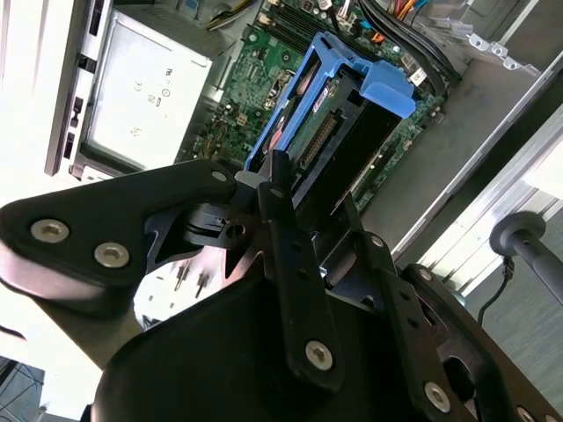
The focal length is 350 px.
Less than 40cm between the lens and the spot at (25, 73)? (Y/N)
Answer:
Y.
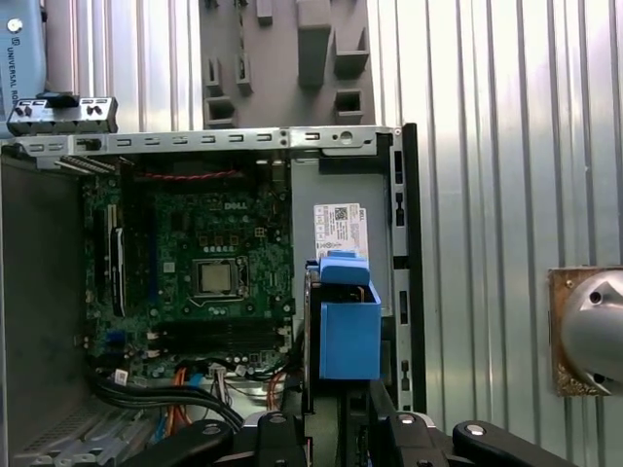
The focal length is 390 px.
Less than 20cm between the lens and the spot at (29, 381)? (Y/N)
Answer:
N.
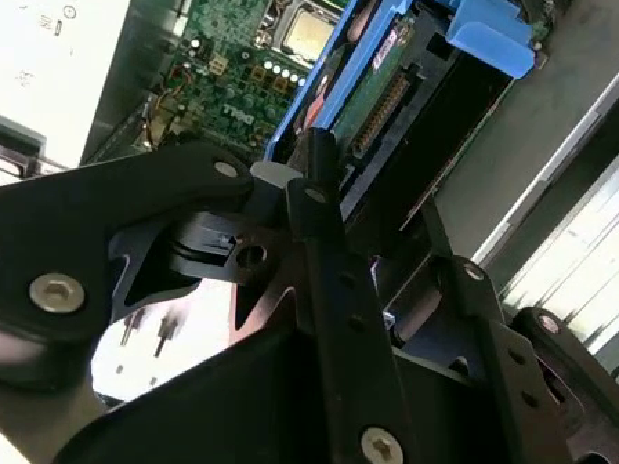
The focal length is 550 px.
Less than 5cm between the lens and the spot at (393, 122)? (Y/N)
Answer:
N.
